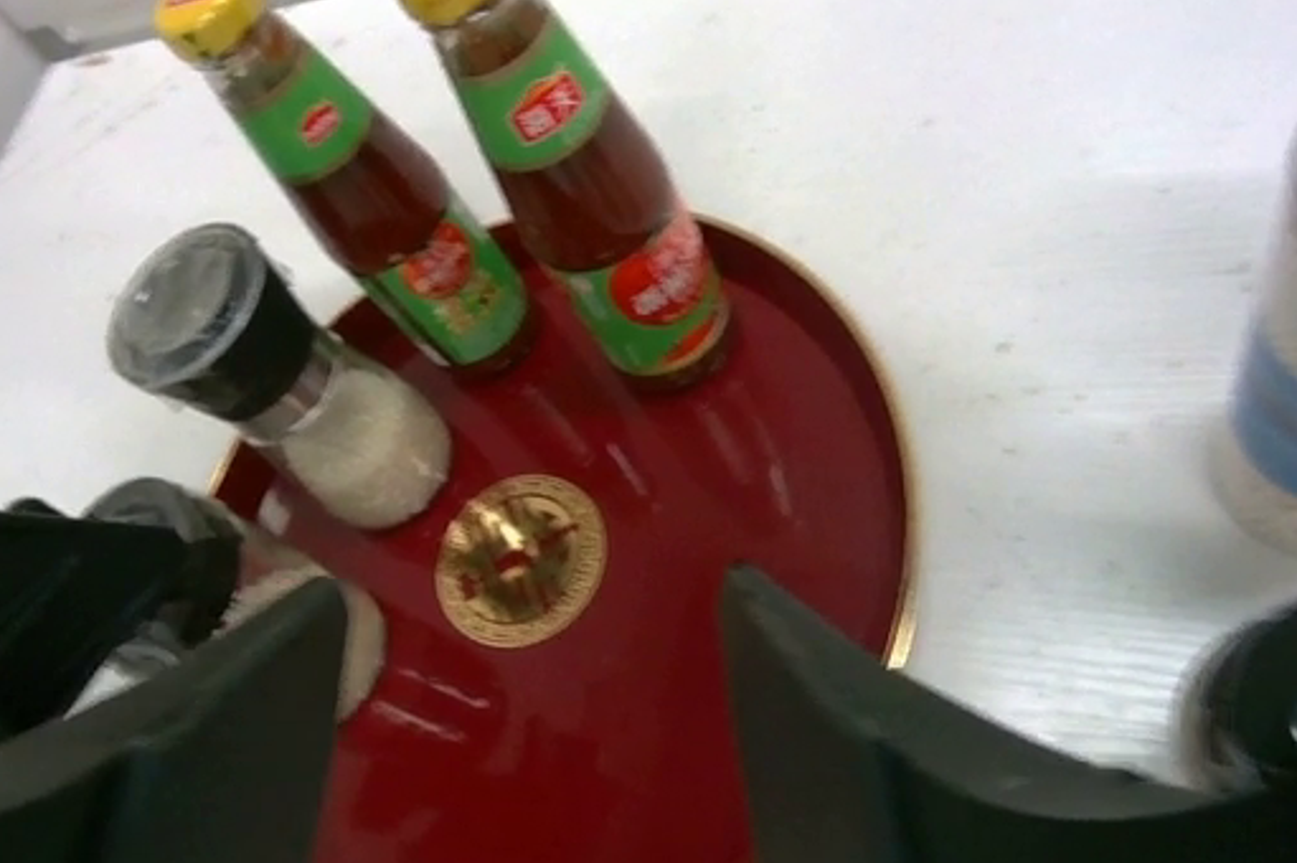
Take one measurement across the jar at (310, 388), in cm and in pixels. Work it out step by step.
Physical span ≈ 14.0 cm
Endpoints: (136, 272), (446, 479)
Span in pixels = √((446 - 136)² + (479 - 272)²) = 373 px
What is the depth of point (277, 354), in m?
0.331
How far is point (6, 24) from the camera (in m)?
0.795
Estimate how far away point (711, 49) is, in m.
0.470
